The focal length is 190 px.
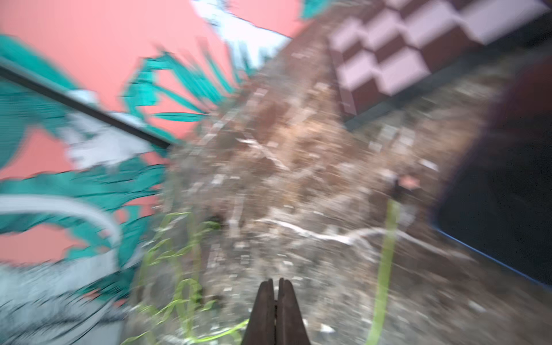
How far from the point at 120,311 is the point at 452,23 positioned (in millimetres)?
888

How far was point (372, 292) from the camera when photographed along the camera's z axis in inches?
6.42

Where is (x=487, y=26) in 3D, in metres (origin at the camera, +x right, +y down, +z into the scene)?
(0.157, -0.103, 0.141)

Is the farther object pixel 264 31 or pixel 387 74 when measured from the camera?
pixel 264 31

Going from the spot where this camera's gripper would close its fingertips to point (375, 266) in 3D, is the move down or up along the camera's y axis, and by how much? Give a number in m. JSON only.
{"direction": "down", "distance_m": 0.022}

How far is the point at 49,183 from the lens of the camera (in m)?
0.533

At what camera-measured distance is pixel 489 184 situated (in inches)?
5.20

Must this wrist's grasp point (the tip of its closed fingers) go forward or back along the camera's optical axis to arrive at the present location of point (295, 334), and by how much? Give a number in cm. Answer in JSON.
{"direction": "back", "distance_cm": 3.5}

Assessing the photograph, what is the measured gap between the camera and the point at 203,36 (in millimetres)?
438

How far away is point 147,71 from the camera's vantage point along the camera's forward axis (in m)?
0.519

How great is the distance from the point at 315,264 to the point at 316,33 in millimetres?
342

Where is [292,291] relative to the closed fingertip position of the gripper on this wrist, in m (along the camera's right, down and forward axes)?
(0.007, -0.006, -0.015)

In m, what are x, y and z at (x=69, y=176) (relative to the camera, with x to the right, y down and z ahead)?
(-0.600, -0.002, 0.566)

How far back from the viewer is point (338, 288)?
0.598ft

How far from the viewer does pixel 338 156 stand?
0.745 feet

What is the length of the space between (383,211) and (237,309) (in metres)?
0.220

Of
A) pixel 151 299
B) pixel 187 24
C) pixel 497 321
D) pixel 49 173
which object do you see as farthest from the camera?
pixel 49 173

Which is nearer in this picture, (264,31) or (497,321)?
(497,321)

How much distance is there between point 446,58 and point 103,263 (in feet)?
2.753

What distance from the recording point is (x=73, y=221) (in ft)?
1.807

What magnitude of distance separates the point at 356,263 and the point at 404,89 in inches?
6.01

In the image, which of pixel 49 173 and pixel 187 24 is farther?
pixel 49 173

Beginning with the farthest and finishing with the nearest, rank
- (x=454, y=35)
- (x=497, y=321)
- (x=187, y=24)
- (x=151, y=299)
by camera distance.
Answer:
1. (x=151, y=299)
2. (x=187, y=24)
3. (x=454, y=35)
4. (x=497, y=321)

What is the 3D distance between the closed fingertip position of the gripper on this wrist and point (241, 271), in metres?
0.203

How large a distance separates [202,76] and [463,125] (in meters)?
0.554

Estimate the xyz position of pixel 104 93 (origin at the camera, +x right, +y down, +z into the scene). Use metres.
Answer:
(-0.512, -0.237, 0.585)

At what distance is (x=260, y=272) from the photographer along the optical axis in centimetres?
25.3
